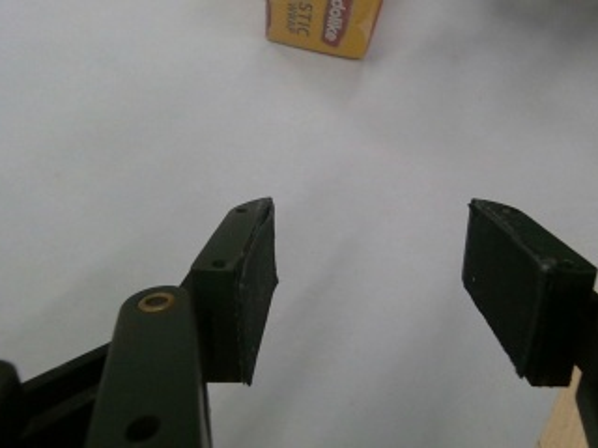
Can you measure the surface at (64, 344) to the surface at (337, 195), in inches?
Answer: They're about 4.7 in apart.
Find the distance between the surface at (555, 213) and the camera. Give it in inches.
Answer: 7.4 in, roughly.
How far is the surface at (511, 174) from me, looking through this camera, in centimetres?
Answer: 19.4 cm, roughly.
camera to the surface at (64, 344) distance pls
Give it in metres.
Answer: Roughly 0.150 m.
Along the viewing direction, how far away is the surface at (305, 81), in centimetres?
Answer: About 20.3 cm from the camera.
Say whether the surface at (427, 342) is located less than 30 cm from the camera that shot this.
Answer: Yes
